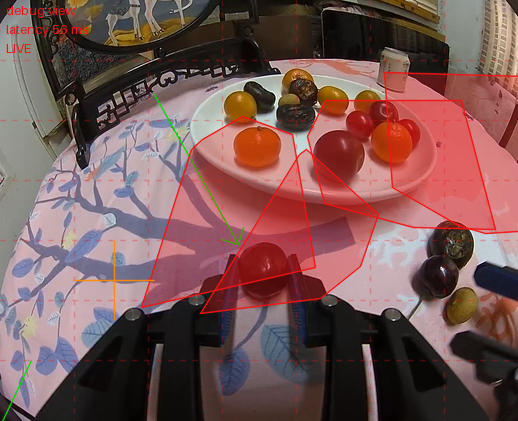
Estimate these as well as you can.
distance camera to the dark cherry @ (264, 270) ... 10.7 centimeters
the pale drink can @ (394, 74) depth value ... 29.5 centimeters
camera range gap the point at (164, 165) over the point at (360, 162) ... 6.4 centimeters
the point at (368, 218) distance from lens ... 14.5 centimeters
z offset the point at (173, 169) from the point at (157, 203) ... 2.6 centimeters
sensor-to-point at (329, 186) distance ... 15.7 centimeters
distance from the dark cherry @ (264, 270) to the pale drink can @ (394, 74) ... 44.4 centimeters
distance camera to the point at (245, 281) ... 11.1 centimeters
